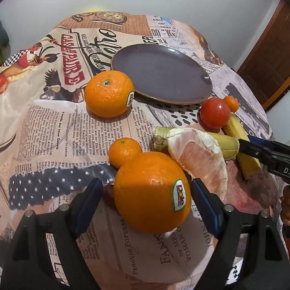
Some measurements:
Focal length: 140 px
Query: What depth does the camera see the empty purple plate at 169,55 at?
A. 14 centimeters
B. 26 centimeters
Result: B. 26 centimeters
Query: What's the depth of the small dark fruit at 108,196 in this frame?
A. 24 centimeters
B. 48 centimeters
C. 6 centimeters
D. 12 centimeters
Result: D. 12 centimeters
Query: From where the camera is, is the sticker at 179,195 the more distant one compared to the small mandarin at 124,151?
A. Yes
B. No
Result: B. No
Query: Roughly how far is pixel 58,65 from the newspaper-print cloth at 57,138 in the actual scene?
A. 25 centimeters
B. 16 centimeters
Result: B. 16 centimeters
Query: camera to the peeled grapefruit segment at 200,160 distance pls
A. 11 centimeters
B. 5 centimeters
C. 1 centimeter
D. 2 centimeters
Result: A. 11 centimeters
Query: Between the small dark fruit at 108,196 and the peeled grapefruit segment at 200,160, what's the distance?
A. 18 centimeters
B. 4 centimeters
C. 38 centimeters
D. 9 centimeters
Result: D. 9 centimeters
